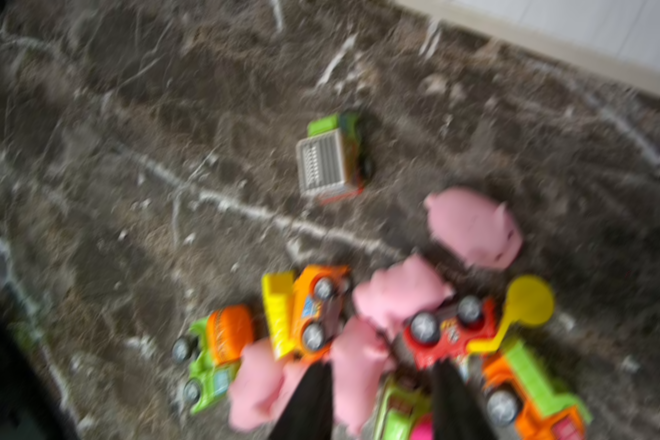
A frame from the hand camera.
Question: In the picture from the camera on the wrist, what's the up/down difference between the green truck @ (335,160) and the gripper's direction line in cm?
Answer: up by 1.3 cm

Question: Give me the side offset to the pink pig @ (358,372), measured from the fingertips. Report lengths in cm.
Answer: left by 1.0 cm

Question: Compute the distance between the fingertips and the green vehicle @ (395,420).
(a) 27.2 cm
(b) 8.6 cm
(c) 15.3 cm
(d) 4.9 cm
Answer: (b)

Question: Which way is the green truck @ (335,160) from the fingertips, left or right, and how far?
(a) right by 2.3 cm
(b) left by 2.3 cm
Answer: (b)

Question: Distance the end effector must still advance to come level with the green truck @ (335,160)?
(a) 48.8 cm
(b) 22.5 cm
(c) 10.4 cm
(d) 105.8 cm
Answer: (c)

